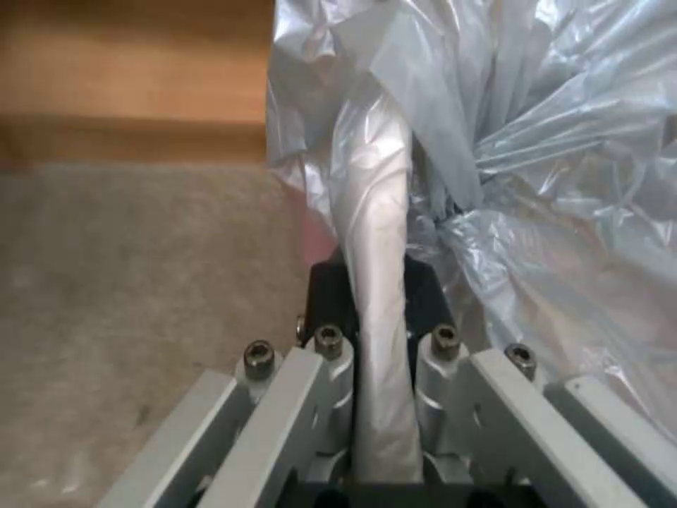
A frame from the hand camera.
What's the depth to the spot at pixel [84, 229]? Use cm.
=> 35 cm
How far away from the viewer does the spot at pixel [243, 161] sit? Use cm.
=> 40 cm
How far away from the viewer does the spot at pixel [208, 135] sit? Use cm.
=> 36 cm
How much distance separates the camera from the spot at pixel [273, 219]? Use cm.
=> 40 cm
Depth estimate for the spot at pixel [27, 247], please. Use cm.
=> 33 cm
